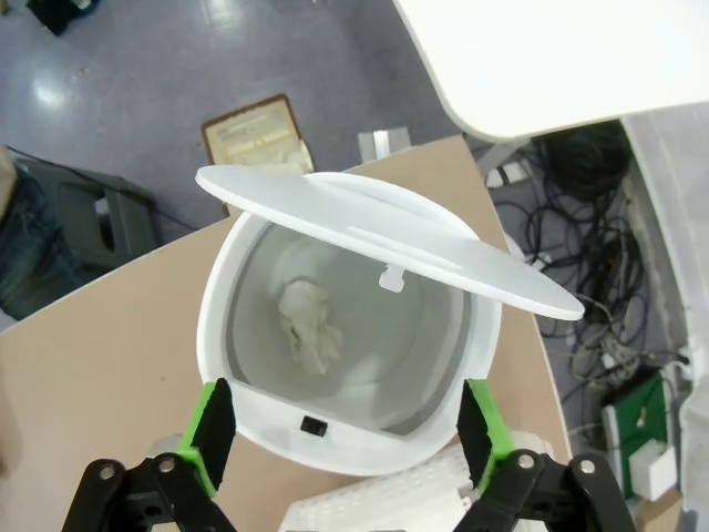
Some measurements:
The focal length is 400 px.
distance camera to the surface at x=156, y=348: 30 centimetres
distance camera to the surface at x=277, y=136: 107 centimetres
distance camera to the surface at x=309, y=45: 122 centimetres
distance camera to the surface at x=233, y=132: 103 centimetres
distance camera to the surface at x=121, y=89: 119 centimetres
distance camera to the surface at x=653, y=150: 104 centimetres
